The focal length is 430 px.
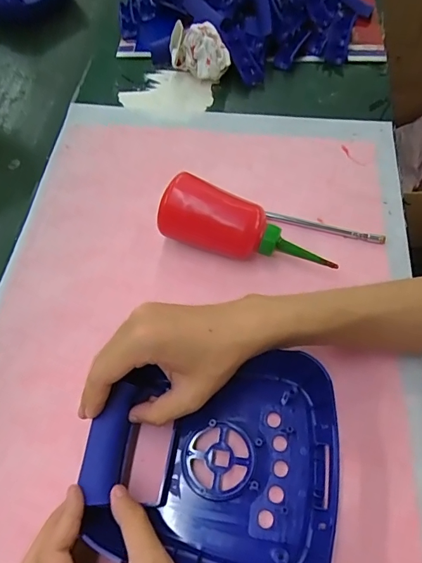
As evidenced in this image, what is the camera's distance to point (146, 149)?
49.2 centimetres

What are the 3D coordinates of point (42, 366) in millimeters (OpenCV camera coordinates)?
(-148, 74, 379)

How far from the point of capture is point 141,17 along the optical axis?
625 millimetres

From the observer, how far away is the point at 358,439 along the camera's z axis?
0.347 m

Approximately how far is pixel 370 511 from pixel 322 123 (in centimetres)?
41.7

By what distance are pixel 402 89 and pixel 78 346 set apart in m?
1.239

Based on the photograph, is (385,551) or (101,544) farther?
(385,551)

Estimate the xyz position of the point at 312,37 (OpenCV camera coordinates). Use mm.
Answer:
(141, -340, 586)

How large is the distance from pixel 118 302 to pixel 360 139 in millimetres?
344

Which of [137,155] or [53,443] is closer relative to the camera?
[53,443]

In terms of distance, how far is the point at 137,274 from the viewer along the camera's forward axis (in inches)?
16.92

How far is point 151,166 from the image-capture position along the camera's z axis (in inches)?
19.00

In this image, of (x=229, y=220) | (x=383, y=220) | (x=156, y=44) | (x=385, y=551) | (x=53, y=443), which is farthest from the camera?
(x=156, y=44)

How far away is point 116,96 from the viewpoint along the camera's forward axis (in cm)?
55.9

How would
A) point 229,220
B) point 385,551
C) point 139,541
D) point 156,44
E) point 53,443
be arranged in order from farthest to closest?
point 156,44
point 229,220
point 53,443
point 385,551
point 139,541

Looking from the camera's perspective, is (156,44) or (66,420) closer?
(66,420)

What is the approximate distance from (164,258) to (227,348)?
6.18 inches

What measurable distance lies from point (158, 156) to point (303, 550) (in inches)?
15.73

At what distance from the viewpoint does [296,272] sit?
42.5 cm

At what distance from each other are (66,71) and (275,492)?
0.573 meters

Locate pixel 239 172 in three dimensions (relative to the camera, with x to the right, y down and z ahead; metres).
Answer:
(0.033, -0.125, 0.485)

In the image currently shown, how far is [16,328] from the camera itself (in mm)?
395

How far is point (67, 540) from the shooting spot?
10.45 inches
